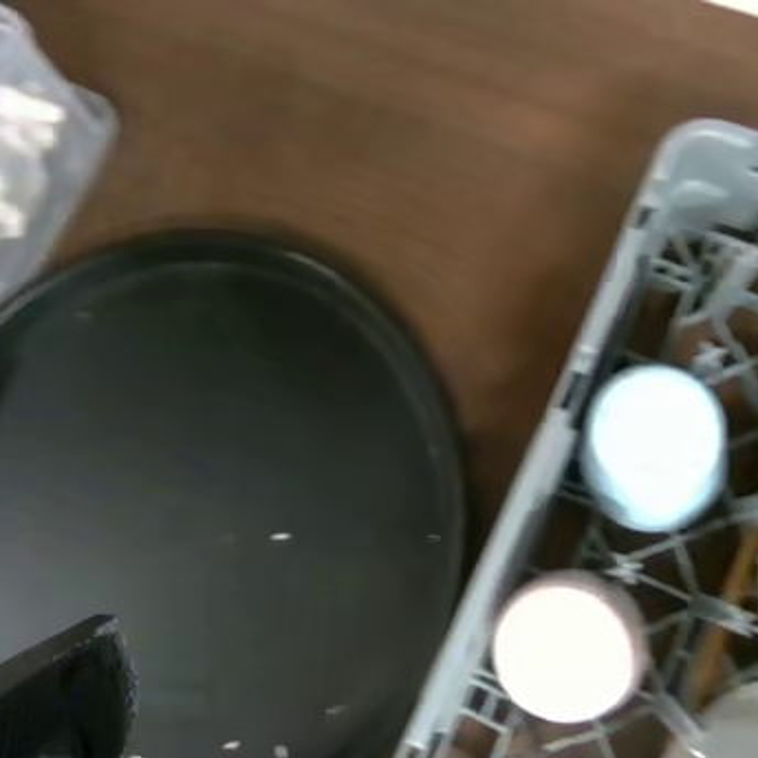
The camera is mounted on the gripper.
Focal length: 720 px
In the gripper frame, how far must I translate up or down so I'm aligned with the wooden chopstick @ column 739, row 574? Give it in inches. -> Move 7 in down.
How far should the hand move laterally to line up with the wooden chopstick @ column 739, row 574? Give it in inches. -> For the wooden chopstick @ column 739, row 574: 5 in right.
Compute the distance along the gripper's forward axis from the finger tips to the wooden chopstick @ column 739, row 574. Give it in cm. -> Still 23 cm.
